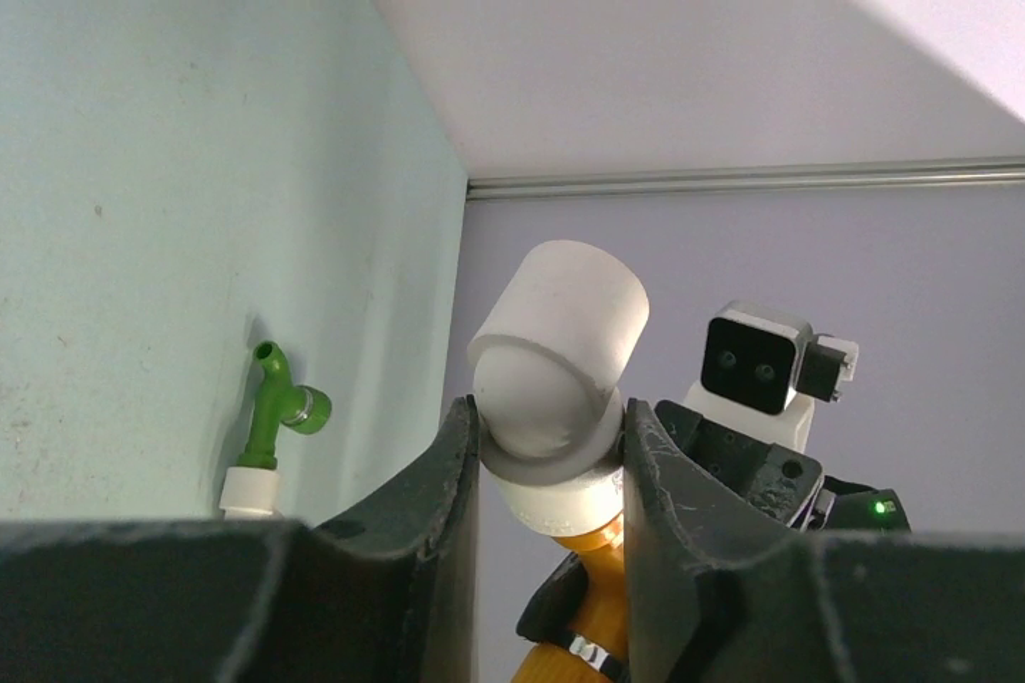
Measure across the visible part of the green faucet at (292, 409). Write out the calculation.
Physical span ≈ 6.1 cm
Opposite edges: (255, 404), (329, 415)
Span in the image = √((329 - 255)² + (415 - 404)²) = 75 px
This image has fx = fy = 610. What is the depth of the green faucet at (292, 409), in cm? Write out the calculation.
Distance from the camera = focal length · physical span / span in the image = 610 · 6.1 / 75 = 49.6 cm
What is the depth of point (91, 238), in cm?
34.1
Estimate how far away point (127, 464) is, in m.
0.36
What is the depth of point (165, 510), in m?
0.39
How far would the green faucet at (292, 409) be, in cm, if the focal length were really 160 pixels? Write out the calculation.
Distance from the camera = focal length · physical span / span in the image = 160 · 6.1 / 75 = 13.0 cm
